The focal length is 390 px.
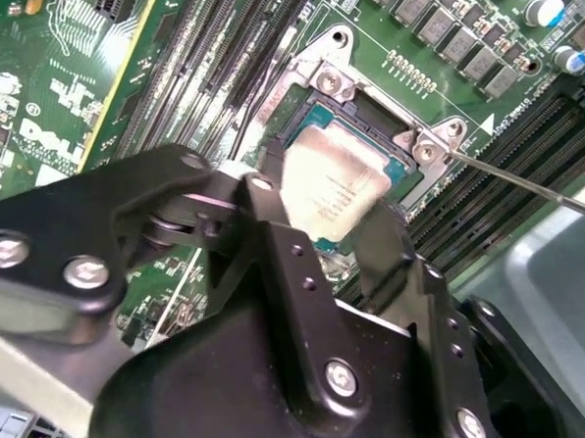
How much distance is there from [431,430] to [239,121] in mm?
119

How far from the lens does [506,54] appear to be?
0.133 metres

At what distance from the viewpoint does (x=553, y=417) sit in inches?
3.24

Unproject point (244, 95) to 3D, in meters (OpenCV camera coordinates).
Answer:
(-0.017, -0.045, 0.143)

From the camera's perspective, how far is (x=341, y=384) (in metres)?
0.061

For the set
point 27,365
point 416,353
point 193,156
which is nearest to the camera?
point 27,365

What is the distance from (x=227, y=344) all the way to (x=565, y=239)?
16.0cm

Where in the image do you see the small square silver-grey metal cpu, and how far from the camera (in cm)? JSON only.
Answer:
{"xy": [329, 185], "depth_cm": 15.5}

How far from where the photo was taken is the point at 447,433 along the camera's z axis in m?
0.063

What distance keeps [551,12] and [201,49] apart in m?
0.113

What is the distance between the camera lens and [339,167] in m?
0.150

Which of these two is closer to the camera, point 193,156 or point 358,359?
point 358,359

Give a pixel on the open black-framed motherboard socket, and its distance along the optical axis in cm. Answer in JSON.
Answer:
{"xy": [372, 123], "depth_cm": 14.8}

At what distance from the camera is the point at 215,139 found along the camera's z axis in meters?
0.152

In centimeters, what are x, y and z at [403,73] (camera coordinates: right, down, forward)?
(4.0, -5.2, 13.8)

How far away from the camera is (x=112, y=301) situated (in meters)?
0.061

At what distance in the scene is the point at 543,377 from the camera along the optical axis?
9.3 centimetres

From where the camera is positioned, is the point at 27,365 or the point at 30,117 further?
the point at 30,117

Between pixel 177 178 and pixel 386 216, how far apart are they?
3.15 inches
